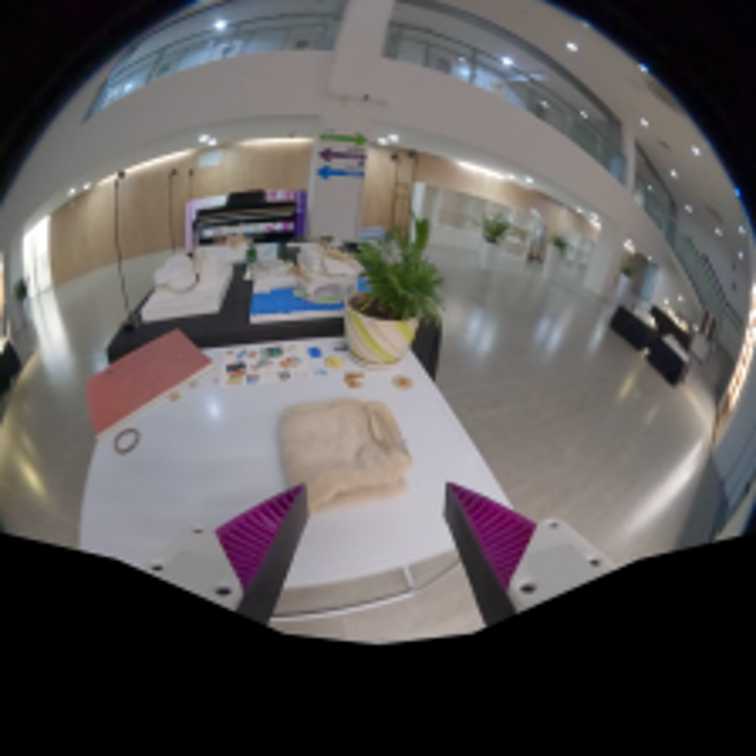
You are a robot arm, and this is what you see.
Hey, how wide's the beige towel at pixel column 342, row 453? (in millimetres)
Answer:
About 205 millimetres.
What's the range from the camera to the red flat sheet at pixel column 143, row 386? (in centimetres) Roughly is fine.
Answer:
About 54 centimetres.
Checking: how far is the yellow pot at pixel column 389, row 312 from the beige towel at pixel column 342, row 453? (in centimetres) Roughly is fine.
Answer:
About 37 centimetres.
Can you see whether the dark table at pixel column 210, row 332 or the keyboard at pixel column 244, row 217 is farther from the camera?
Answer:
The keyboard.
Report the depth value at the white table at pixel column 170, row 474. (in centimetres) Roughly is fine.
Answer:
About 41 centimetres.
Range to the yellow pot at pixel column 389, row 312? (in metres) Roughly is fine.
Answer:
About 0.70 metres.
